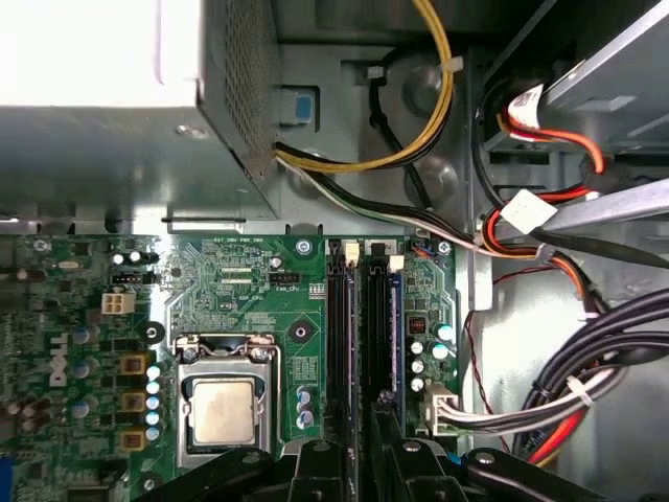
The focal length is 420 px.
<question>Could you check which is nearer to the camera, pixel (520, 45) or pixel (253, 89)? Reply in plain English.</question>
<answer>Pixel (253, 89).</answer>
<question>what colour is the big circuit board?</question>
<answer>green</answer>
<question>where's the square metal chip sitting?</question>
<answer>it's in the metal-framed socket on the circuit board, to the left of the long memory slots.</answer>
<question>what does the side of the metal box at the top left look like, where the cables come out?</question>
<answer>it's covered in lots of small holes, like a mesh.</answer>
